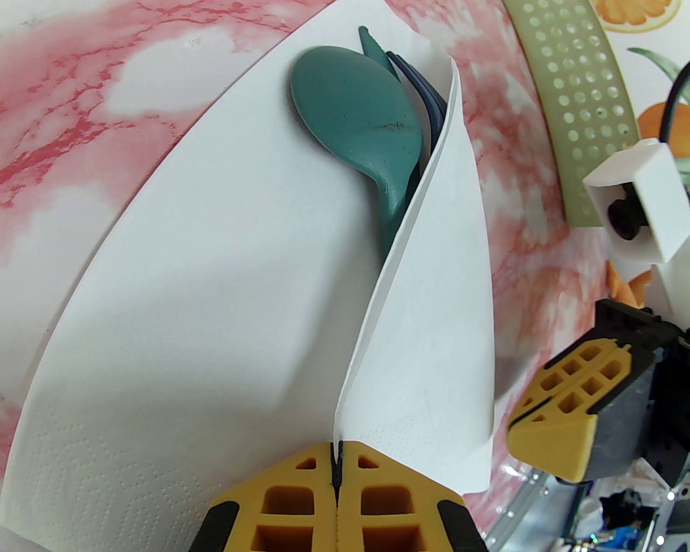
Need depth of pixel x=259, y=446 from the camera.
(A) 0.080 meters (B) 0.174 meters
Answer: (A) 0.080 meters
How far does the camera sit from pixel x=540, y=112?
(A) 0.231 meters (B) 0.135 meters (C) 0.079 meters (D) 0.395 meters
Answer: (A) 0.231 meters
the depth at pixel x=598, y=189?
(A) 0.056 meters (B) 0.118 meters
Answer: (B) 0.118 meters
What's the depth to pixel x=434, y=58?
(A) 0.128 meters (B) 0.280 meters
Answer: (A) 0.128 meters
